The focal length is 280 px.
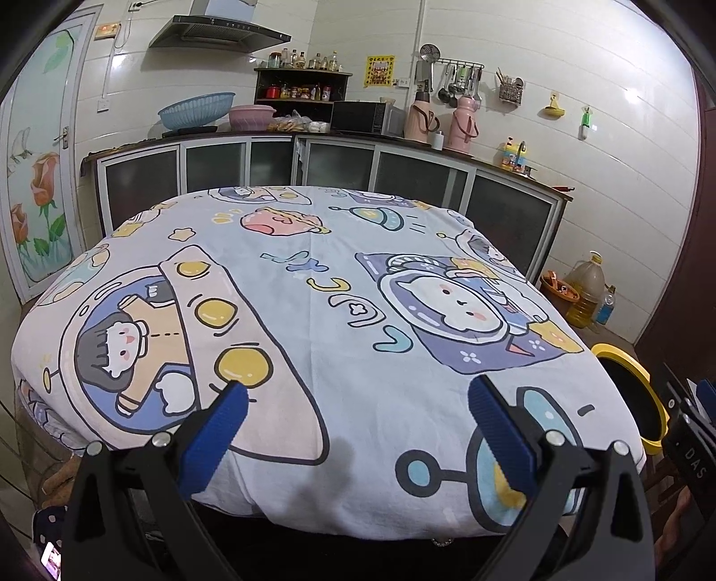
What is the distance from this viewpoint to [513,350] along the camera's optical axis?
269 millimetres

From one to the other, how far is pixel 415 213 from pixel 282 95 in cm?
214.1

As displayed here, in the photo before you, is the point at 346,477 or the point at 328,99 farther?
the point at 328,99

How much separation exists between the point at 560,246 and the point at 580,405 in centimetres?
185.6

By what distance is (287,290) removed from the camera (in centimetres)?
30.0

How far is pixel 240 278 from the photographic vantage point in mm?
313

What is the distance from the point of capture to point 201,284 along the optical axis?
28.5 cm

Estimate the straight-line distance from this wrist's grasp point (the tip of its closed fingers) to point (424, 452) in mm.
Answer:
80

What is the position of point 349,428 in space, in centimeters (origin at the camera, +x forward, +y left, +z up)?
(16.6, 0.5, -8.1)

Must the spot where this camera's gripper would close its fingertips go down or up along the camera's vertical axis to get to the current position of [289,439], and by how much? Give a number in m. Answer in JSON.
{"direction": "down", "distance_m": 0.049}

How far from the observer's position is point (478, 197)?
126.4cm

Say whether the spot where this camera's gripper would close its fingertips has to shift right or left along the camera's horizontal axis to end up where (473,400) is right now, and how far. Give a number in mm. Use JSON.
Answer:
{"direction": "right", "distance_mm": 50}

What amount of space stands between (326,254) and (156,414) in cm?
30.7

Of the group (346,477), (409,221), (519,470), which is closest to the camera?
(519,470)

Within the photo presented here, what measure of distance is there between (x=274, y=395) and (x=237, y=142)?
1.749 metres

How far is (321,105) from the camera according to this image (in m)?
2.005

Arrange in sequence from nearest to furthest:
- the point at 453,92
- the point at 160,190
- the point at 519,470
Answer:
the point at 519,470 < the point at 160,190 < the point at 453,92

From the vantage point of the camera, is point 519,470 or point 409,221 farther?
point 409,221

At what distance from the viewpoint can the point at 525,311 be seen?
35.6cm

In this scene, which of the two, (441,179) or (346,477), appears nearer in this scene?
(346,477)

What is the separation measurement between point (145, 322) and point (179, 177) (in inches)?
56.43

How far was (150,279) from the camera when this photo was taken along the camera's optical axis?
0.269 meters

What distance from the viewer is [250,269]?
1.097 ft

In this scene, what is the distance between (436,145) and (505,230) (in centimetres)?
70.2

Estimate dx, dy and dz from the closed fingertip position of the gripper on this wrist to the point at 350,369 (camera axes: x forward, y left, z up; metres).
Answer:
(0.084, 0.006, -0.017)

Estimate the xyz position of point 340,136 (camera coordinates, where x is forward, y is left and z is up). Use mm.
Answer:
(1539, 112, 1081)

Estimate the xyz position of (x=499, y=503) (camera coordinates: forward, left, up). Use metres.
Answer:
(0.128, -0.093, -0.132)
